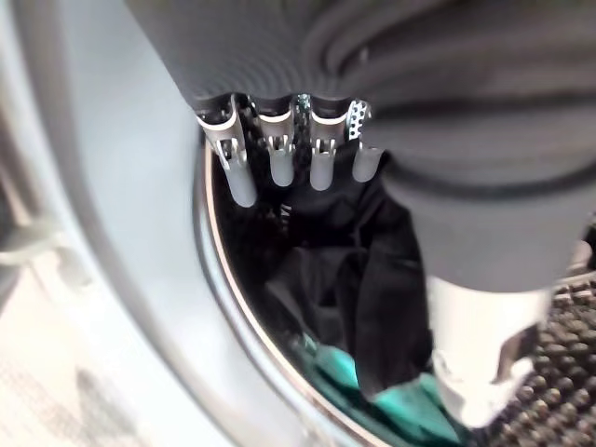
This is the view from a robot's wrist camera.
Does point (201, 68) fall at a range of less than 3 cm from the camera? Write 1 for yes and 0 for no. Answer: 0
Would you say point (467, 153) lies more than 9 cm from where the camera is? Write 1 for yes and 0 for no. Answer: 0
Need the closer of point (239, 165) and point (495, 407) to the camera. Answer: Point (495, 407) is in front.
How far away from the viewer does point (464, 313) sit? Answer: Somewhere near 6.9 cm.
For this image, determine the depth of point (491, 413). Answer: Estimated at 8.7 cm.
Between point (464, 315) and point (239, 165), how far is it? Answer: Just about 11.4 cm.
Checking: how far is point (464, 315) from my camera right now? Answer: Roughly 6.9 cm from the viewpoint.
